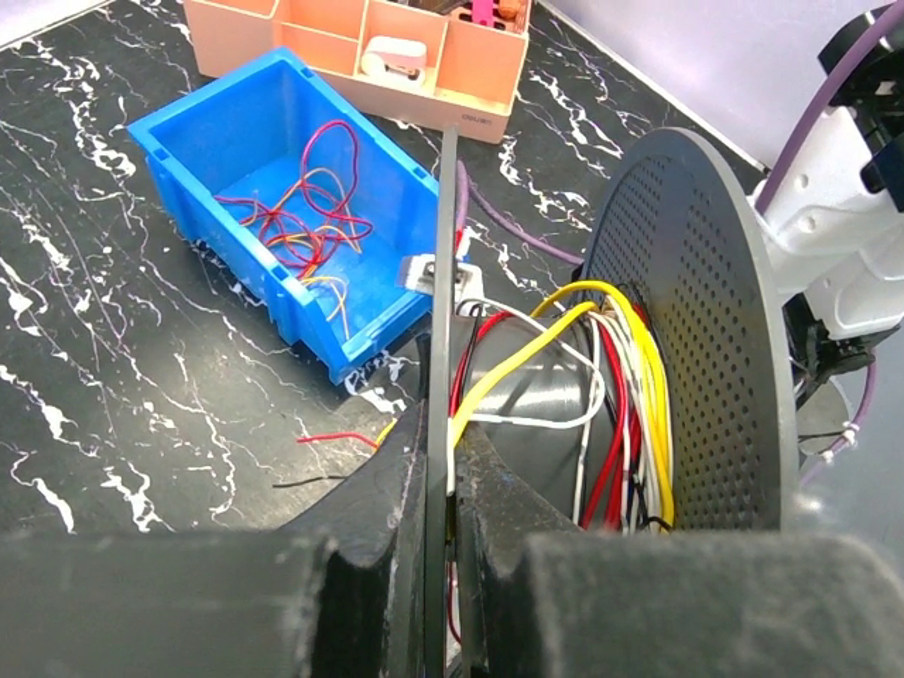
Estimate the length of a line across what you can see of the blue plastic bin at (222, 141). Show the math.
Real size ≈ 25.2 cm
Opposite edges: (196, 91), (417, 318)
Size in the image = √((417 − 196)² + (318 − 91)²) = 317 px
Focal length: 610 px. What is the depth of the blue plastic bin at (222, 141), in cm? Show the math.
Distance from the camera = focal length × real size / size in the image = 610 × 25.2 / 317 = 48.5 cm
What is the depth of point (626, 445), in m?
0.157
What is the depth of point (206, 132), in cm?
50.7
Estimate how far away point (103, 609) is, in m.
0.031
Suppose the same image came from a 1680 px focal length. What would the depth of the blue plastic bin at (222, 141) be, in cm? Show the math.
Distance from the camera = focal length × real size / size in the image = 1680 × 25.2 / 317 = 133.6 cm
